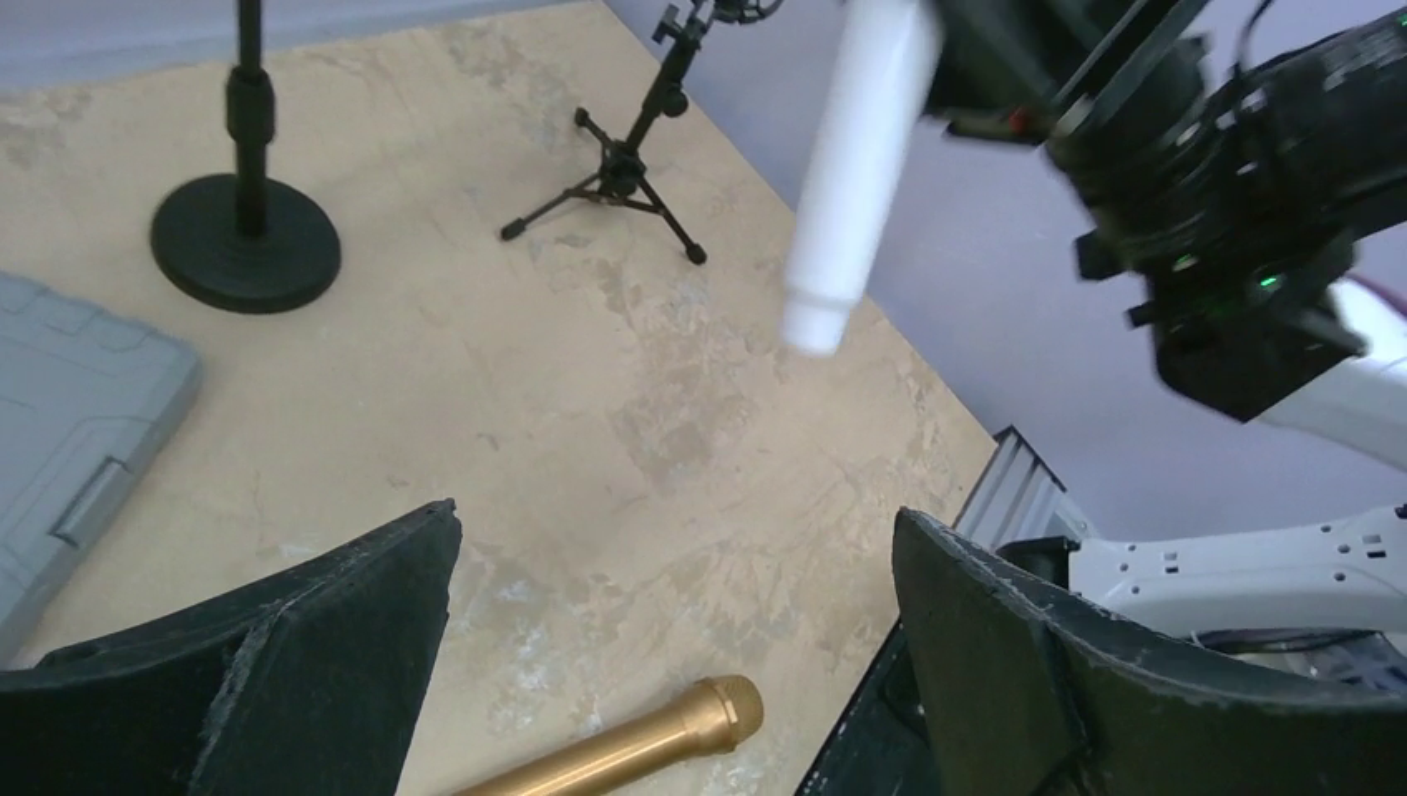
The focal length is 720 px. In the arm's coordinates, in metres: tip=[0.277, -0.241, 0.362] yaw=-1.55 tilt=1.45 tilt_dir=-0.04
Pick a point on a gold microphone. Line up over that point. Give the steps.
Gold microphone: at (705, 722)
Going straight down, the gripper lands at: (415, 747)
Offset right in the picture ≈ 0.169 m
Offset up in the picture ≈ 0.023 m
Picture right, in the arm's axes = (cos(yaw), sin(yaw)) = (cos(-1.55), sin(-1.55)) = (0.021, -1.000)
Picture up, in the arm's axes = (-sin(yaw), cos(yaw)) = (1.000, 0.021)
Move = offset right × picture right + offset up × picture up = 0.169 × (0.021, -1.000) + 0.023 × (1.000, 0.021) = (0.027, -0.169) m
Goal = tip + move = (0.277, -0.241) + (0.027, -0.169) = (0.304, -0.410) m
Length of the move = √(0.027² + (-0.169)²) = 0.171 m
Already lined up (within 0.02 m)? 0.171 ≥ 0.02, so no
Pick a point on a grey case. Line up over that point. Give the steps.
Grey case: at (100, 377)
Going straight down, the gripper lands at: (415, 747)
Offset right in the picture ≈ -0.201 m
Offset up in the picture ≈ 0.153 m
Picture right, in the arm's axes = (cos(yaw), sin(yaw)) = (cos(-1.55), sin(-1.55)) = (0.021, -1.000)
Picture up, in the arm's axes = (-sin(yaw), cos(yaw)) = (1.000, 0.021)
Move = offset right × picture right + offset up × picture up = -0.201 × (0.021, -1.000) + 0.153 × (1.000, 0.021) = (0.149, 0.204) m
Goal = tip + move = (0.277, -0.241) + (0.149, 0.204) = (0.426, -0.037) m
Length of the move = √(0.149² + 0.204²) = 0.253 m
Already lined up (within 0.02 m)? 0.253 ≥ 0.02, so no
